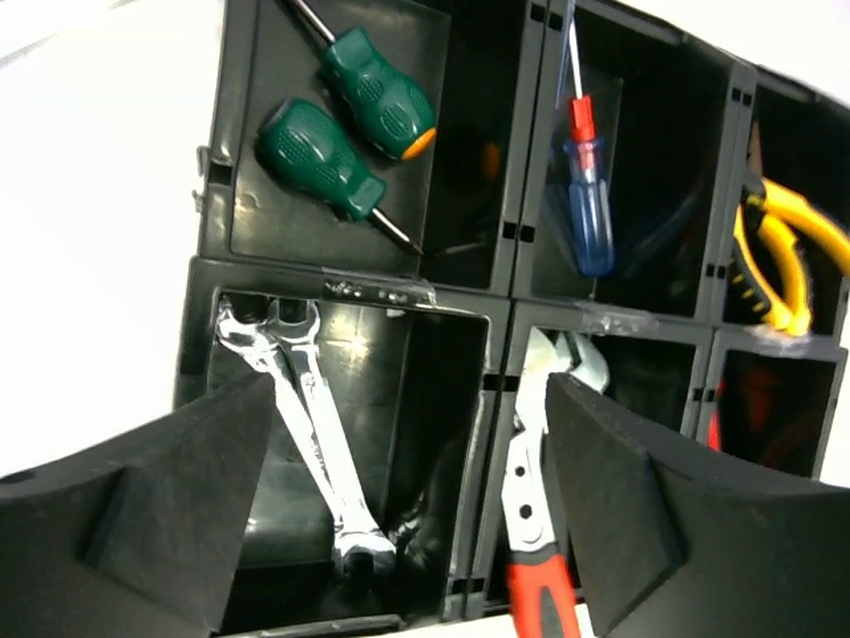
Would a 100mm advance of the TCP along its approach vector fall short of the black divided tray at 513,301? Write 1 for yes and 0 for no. 0
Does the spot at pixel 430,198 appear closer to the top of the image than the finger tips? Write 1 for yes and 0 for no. 1.
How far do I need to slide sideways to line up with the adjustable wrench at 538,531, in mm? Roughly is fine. Right 62mm.
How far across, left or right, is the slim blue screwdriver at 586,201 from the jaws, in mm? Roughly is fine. Right 94mm.
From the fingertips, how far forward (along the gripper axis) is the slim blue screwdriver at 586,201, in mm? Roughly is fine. 155mm.
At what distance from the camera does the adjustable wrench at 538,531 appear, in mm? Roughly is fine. 263mm.
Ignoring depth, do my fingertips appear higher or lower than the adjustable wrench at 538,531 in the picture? Higher.
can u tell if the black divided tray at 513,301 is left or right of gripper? Right.
